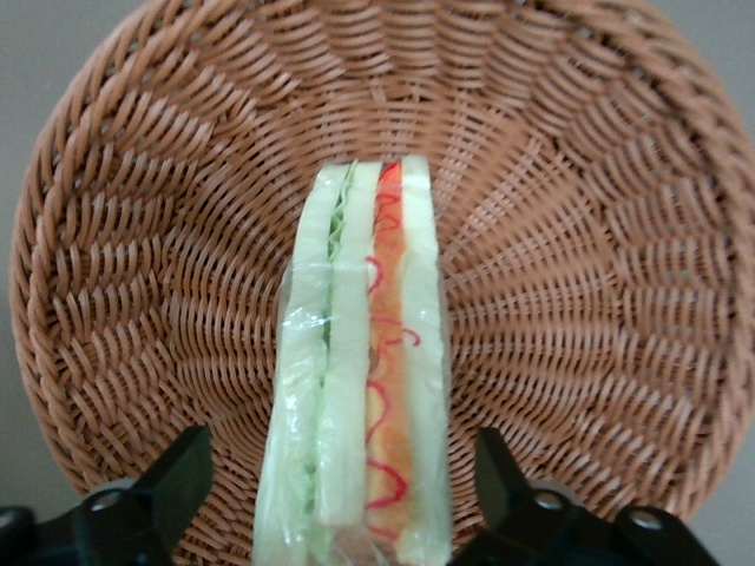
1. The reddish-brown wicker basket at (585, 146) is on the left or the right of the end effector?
Right.
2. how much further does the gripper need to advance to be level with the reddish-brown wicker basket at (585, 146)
4.2 cm.
